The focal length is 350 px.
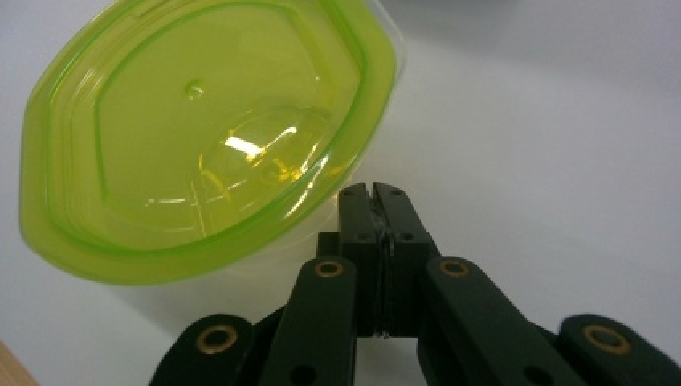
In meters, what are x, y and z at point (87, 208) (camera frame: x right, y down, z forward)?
(-0.122, 0.008, 0.168)

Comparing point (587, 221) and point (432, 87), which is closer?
point (587, 221)

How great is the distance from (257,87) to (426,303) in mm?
135

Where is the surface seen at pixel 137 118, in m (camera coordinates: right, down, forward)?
(-0.105, -0.039, 0.181)

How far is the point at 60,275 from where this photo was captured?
6.32 inches

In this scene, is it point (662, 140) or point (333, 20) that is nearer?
point (662, 140)

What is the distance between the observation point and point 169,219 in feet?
0.516

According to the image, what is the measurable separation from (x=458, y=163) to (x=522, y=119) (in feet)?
0.104

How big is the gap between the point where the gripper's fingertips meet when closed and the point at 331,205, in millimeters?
30

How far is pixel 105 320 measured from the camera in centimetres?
14.8

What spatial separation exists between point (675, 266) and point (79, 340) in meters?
0.225

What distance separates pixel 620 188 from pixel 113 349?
205mm

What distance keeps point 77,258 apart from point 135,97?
0.282ft

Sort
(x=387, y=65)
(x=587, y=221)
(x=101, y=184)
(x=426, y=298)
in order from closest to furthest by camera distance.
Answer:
(x=426, y=298) → (x=587, y=221) → (x=387, y=65) → (x=101, y=184)

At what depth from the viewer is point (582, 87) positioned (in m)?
0.139

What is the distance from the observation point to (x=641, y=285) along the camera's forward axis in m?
0.112

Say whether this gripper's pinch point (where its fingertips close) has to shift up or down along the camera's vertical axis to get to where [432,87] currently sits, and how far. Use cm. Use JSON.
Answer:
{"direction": "up", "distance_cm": 5.2}

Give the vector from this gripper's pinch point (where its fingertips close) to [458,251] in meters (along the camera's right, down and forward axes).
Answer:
(0.034, 0.015, 0.015)

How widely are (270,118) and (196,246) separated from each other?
6.5 centimetres

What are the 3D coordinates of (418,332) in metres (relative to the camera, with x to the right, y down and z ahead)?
(0.017, 0.031, 0.077)

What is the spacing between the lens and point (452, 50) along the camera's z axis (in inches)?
6.20

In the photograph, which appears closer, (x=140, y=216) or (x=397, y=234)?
(x=397, y=234)

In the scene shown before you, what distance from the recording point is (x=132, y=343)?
142 millimetres

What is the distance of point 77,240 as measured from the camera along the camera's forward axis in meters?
0.160

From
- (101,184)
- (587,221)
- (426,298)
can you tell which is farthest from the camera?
(101,184)

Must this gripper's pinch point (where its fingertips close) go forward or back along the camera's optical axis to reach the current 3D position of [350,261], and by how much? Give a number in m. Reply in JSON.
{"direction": "back", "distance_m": 0.035}

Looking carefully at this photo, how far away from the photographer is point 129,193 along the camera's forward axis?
0.167 meters
